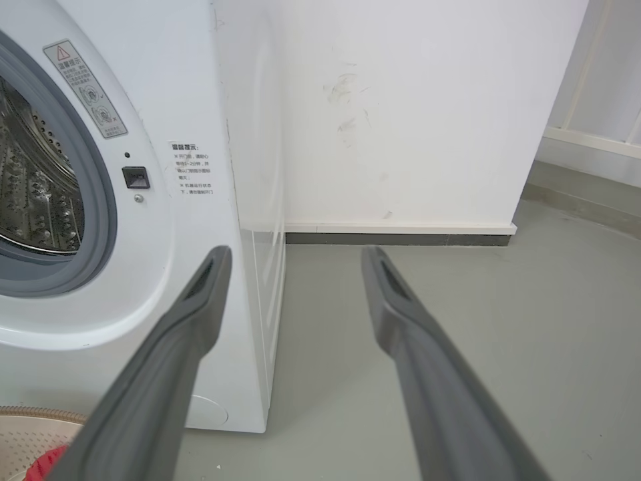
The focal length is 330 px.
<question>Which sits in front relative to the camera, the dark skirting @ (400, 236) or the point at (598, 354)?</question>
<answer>the point at (598, 354)</answer>
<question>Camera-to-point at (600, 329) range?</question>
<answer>0.805 metres</answer>
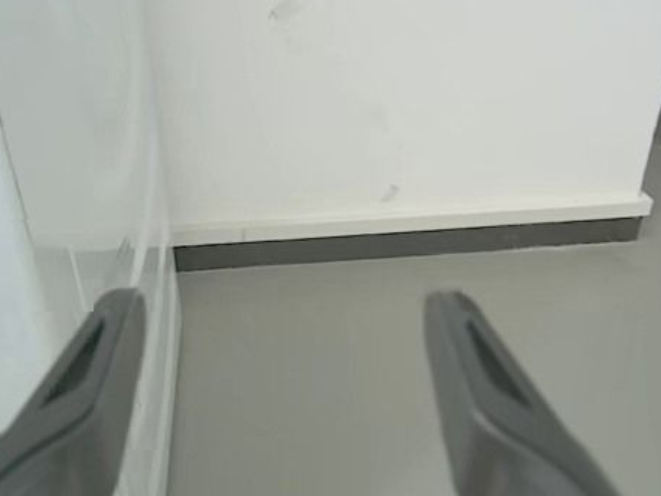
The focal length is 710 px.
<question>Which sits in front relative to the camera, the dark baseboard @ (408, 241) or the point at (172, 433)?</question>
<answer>the point at (172, 433)</answer>
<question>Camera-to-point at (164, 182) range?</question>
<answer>0.901 metres</answer>
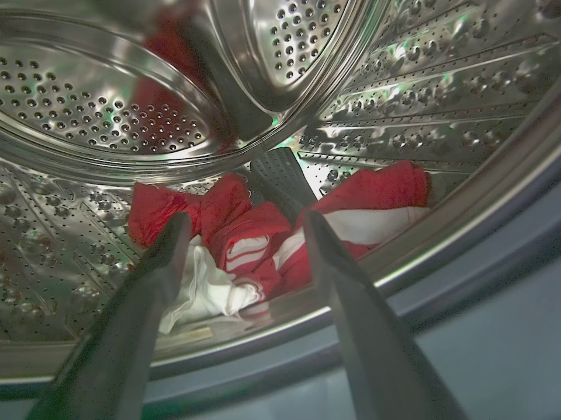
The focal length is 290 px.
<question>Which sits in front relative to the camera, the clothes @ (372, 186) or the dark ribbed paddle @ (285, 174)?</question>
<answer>the clothes</answer>
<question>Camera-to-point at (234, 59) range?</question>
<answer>0.347 metres</answer>
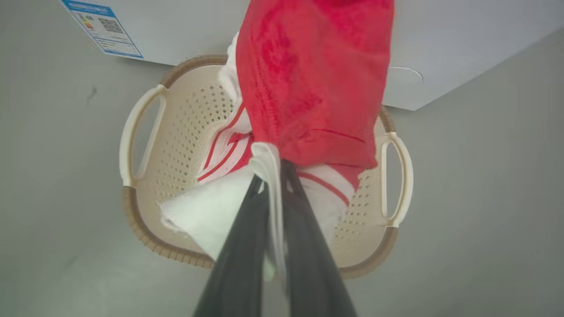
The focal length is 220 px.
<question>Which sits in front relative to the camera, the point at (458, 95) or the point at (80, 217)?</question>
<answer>the point at (80, 217)</answer>
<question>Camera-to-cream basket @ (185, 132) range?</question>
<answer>0.311 metres</answer>
